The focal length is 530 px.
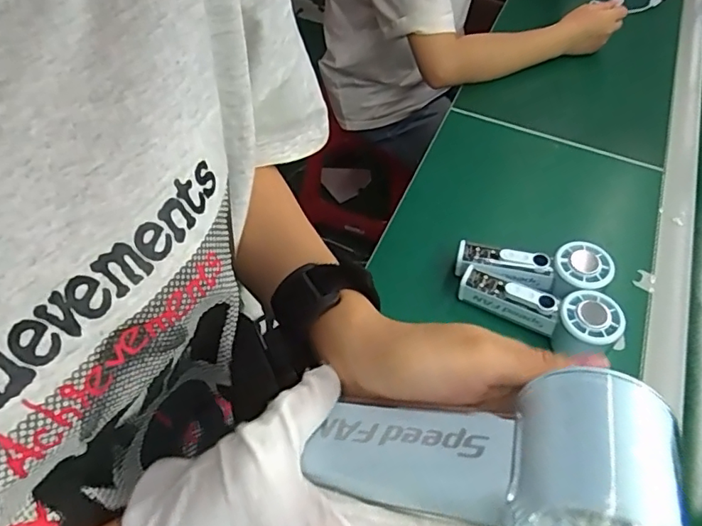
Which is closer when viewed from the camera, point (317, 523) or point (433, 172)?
point (317, 523)

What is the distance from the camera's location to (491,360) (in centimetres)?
22.4

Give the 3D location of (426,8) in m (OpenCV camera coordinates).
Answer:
(0.110, -0.366, 0.738)

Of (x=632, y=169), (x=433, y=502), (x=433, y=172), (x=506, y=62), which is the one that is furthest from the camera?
(x=433, y=172)

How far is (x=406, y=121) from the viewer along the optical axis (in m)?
1.051

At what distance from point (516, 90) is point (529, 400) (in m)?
0.784

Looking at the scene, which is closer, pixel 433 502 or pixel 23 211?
pixel 23 211

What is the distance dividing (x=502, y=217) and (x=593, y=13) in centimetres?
34.3

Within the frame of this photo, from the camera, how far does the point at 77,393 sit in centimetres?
18.7

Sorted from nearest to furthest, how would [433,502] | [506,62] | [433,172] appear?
[433,502], [506,62], [433,172]

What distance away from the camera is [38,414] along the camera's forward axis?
0.581 ft

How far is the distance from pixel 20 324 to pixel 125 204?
1.97 inches

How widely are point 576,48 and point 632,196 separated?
0.277m

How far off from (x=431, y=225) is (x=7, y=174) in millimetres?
804

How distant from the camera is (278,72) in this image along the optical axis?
0.967 feet

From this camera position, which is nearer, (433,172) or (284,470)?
(284,470)

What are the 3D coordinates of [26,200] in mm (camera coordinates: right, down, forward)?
(-104, -21, 172)

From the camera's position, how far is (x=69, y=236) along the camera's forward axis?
0.590 ft

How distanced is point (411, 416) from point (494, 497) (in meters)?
0.045

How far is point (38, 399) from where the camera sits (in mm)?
176

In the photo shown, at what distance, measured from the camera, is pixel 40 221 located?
17.4 centimetres

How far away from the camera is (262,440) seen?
8.62 inches

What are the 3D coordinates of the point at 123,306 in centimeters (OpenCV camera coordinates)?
(-8.0, 1.5, 19.2)
